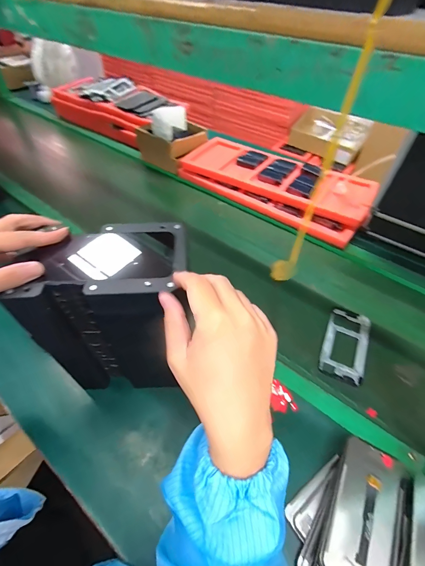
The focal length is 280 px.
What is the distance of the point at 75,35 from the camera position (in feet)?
1.125

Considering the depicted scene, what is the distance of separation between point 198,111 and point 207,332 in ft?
7.017

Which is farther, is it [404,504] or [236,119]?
[236,119]

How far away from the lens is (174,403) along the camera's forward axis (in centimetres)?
45.9

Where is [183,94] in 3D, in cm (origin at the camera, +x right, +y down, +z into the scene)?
(-19.5, -126.0, 188.7)

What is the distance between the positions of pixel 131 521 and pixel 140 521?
0.038 feet

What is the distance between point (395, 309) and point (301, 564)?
497 mm

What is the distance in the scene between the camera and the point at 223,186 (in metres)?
0.861

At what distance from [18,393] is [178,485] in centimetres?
37.1

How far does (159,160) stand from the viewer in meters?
1.000

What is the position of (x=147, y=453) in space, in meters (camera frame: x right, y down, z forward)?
(-0.096, 0.253, 0.417)

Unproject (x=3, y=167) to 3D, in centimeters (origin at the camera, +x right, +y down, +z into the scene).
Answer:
(-73.6, -40.6, 99.3)

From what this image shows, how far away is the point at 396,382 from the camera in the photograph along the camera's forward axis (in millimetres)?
500

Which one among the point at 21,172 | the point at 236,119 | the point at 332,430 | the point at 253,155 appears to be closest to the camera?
the point at 332,430

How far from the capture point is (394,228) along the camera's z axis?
26.79 inches

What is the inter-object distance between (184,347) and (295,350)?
0.351 m

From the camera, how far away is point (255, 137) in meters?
2.067

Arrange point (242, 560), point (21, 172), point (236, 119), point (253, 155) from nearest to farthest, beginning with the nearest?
1. point (242, 560)
2. point (253, 155)
3. point (21, 172)
4. point (236, 119)

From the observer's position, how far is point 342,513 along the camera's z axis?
0.346 m

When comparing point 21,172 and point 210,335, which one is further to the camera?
point 21,172

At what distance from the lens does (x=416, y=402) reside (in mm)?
479

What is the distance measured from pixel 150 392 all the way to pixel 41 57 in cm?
186.4

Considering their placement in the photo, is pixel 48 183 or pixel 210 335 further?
pixel 48 183
